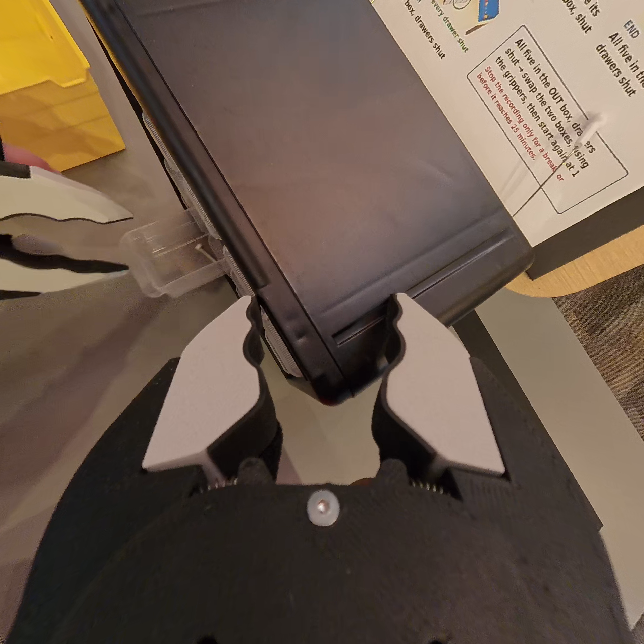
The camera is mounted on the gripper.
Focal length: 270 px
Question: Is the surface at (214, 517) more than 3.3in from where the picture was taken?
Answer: Nope

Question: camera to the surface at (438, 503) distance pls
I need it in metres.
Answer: 0.050m

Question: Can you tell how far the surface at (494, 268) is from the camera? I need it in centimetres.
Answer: 15.9cm

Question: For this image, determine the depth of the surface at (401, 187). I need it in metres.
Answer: 0.155m

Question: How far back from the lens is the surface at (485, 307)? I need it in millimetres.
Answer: 410mm

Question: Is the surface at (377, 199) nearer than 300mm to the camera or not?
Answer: Yep

